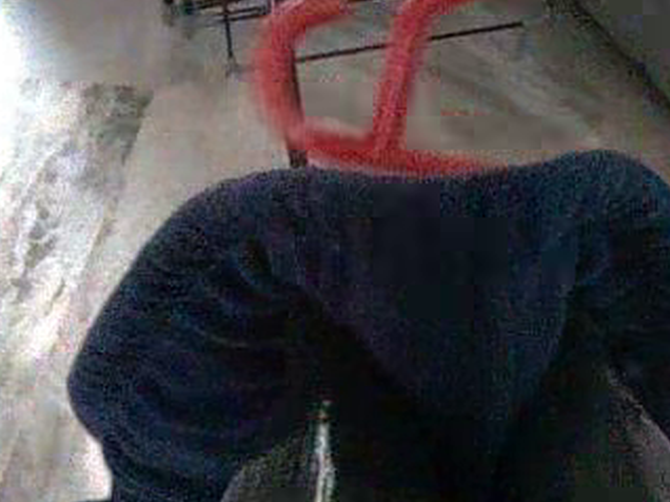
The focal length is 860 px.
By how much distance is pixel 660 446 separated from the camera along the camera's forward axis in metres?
0.068

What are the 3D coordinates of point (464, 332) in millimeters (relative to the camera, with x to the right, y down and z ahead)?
(10, 6, 68)

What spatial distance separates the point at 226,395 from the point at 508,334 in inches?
1.41

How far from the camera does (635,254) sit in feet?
0.252

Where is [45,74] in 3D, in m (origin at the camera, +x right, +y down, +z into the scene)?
(-0.401, -0.244, 1.210)

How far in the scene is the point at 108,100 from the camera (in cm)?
117.7

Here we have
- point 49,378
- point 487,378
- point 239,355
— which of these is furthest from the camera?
point 49,378

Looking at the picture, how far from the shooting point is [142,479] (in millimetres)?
102

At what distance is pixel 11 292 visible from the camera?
0.956 meters

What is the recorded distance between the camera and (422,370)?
2.70 inches

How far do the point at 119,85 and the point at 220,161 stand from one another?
0.214 m

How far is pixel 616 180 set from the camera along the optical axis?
71 millimetres

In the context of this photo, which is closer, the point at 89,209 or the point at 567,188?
the point at 567,188

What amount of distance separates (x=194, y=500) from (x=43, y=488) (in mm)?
769

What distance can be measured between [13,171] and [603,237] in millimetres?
1097

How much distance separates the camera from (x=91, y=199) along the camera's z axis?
1.051 meters

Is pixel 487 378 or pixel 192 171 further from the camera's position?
pixel 192 171

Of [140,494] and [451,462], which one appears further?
[140,494]

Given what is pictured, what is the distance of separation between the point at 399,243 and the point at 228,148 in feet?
3.487

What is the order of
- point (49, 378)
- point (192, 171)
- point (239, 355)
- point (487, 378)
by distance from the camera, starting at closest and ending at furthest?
point (487, 378), point (239, 355), point (49, 378), point (192, 171)

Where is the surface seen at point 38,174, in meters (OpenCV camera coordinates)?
(-0.366, -0.095, 1.081)

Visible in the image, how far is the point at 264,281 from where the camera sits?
8.0 cm
